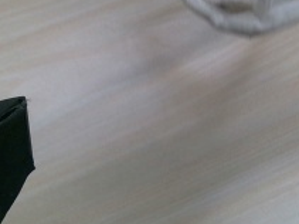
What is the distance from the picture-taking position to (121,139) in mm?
198

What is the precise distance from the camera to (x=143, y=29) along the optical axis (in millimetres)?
217

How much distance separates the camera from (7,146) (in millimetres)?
79

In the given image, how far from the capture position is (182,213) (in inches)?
7.29

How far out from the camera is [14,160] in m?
0.082

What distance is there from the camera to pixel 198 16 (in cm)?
21.8

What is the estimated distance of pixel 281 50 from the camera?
0.211 meters

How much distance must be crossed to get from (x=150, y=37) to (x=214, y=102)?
2.52 inches

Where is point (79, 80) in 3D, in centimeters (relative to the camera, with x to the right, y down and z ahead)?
(-4.7, -2.2, 20.9)

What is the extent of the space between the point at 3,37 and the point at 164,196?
158mm

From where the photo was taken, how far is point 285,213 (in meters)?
0.184

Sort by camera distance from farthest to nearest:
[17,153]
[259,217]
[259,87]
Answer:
[259,87] > [259,217] > [17,153]

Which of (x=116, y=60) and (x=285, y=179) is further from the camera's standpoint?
(x=116, y=60)

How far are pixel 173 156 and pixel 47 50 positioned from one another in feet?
0.375

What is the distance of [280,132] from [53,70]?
0.512 feet

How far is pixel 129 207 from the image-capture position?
18.7 cm

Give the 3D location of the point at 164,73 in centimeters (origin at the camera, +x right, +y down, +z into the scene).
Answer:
(1.1, -2.7, 20.8)

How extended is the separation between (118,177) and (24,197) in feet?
0.189

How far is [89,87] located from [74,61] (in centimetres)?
2.2

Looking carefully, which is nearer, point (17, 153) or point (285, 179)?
point (17, 153)

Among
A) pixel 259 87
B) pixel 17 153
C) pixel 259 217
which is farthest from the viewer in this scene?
pixel 259 87

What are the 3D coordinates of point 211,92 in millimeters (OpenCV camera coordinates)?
(41, -13, 204)

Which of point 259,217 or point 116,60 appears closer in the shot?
point 259,217
